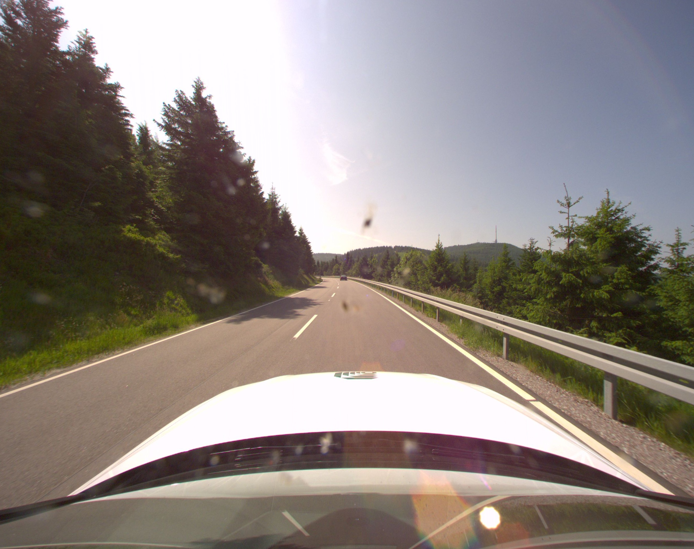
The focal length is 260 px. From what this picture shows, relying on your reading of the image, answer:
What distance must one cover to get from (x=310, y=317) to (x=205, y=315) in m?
4.63

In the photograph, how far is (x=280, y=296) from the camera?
827 inches

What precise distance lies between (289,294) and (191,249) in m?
9.33

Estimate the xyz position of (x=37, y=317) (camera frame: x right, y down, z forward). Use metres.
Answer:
(-8.14, 1.14, 6.73)

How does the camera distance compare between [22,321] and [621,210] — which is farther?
[621,210]

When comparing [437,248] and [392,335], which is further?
[437,248]

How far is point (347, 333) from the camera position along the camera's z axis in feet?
22.5

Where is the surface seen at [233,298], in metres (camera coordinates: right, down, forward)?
(-7.64, 1.62, 16.77)

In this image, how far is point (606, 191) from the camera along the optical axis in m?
14.6

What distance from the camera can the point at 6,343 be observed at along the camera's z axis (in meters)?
5.74

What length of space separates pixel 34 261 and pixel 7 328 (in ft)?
10.6

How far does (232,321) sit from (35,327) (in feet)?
15.2

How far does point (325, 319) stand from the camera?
9.06m

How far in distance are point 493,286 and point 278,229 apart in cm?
3010

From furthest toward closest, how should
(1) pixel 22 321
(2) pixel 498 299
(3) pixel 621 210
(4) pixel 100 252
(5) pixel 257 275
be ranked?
(2) pixel 498 299
(5) pixel 257 275
(3) pixel 621 210
(4) pixel 100 252
(1) pixel 22 321

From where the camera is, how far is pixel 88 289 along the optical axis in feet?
28.8

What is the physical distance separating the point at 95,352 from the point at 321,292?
18361mm

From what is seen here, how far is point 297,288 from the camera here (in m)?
30.8

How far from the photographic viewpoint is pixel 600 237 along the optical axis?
13.8m

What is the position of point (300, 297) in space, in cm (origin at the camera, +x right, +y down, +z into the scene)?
(-375, 179, 1910)

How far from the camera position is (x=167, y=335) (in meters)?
7.61

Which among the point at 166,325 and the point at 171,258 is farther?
the point at 171,258

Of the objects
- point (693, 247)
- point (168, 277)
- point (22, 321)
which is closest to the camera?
point (22, 321)
